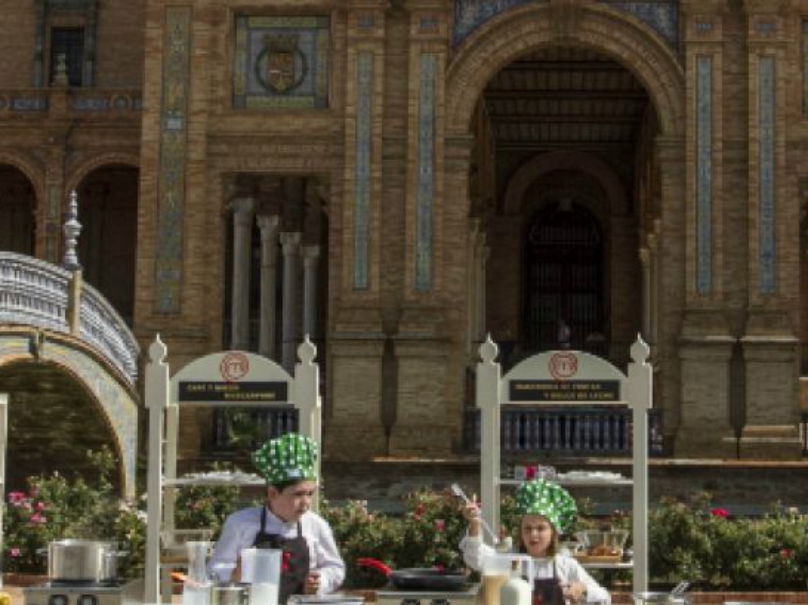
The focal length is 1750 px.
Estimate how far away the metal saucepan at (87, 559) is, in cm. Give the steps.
Edges: (47, 560), (118, 563)
True size ~ 27.7 cm
Size in the image = sqrt((118 - 47)**2 + (563 - 560)**2) = 71 px
Depth = focal length * true size / size in the image = 1750 * 27.7 / 71 = 682.7 cm
